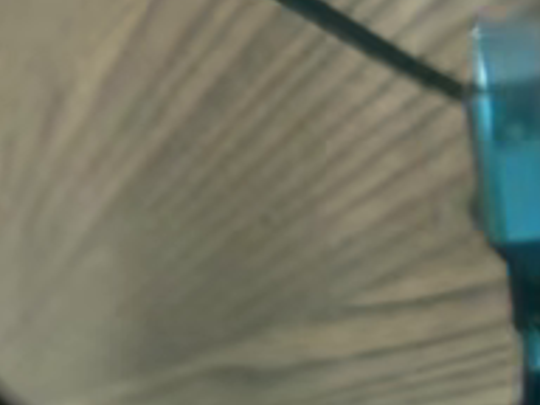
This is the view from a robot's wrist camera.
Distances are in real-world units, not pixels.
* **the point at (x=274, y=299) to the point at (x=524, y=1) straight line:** 12.2 cm
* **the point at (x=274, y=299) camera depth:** 29.4 cm
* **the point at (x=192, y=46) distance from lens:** 29.8 cm
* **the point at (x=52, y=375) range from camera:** 40.9 cm
